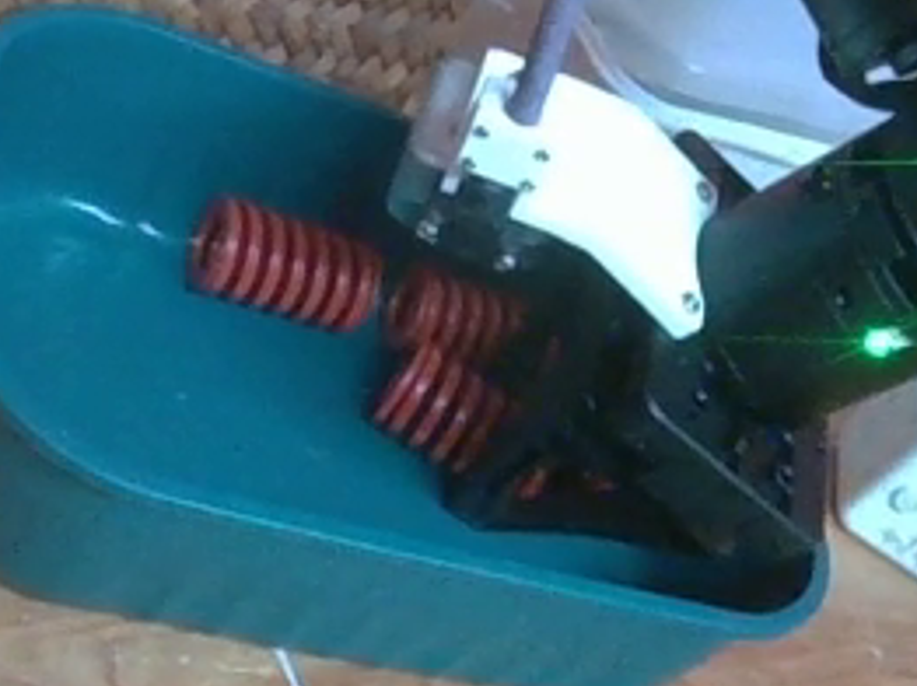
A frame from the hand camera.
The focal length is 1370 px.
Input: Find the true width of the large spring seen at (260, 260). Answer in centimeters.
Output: 2.8
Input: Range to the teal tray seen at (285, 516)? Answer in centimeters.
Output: 28.0
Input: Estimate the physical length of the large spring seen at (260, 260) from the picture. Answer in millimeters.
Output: 56
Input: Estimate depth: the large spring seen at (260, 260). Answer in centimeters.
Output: 39.7
